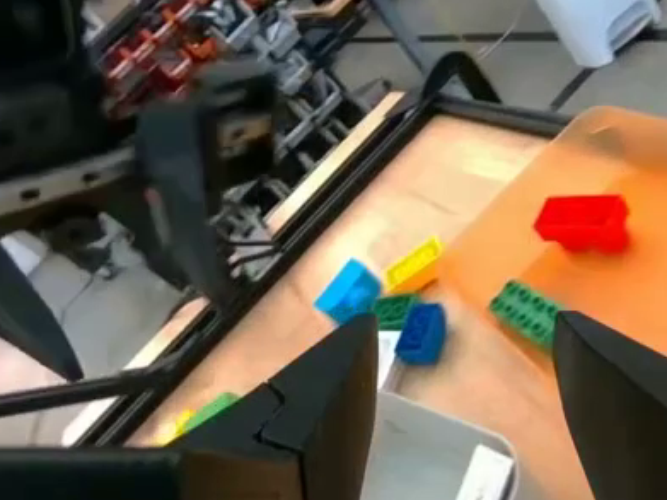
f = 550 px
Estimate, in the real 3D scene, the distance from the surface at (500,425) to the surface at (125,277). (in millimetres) The actual distance between the surface at (500,425) and the surface at (125,277) is close to 4106 millimeters.
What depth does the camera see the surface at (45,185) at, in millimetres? The distance from the camera to the surface at (45,185) is 212 millimeters.
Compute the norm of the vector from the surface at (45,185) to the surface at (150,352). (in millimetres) The direct distance between the surface at (45,185) and the surface at (150,352) works out to 692 millimeters.
